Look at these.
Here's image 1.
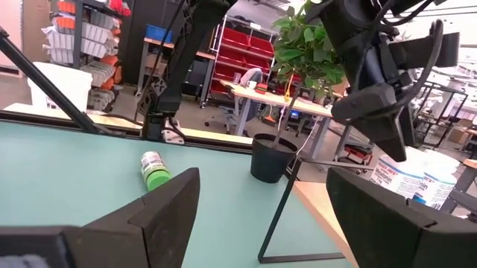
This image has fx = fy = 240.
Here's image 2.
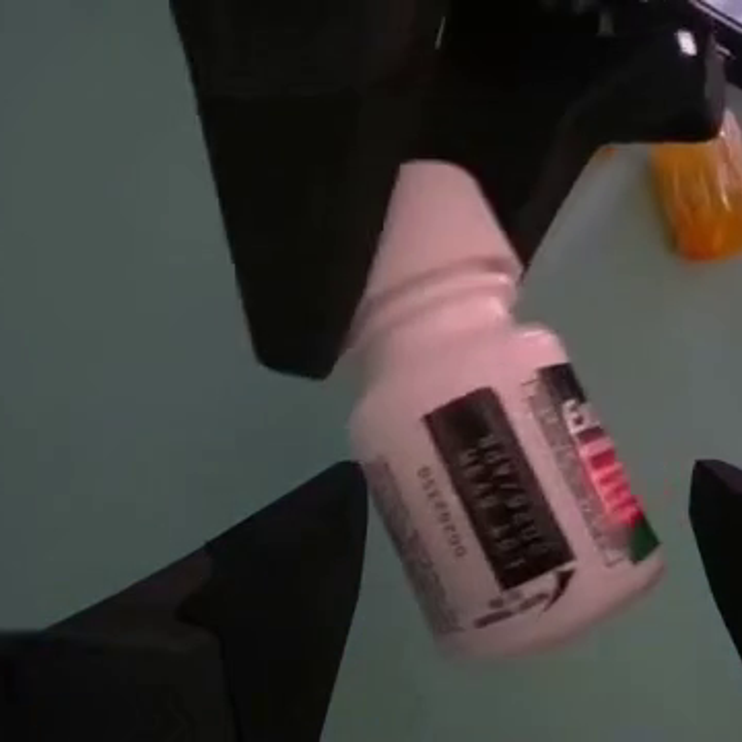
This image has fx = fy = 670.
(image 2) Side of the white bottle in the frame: right.
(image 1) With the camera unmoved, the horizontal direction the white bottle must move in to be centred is left.
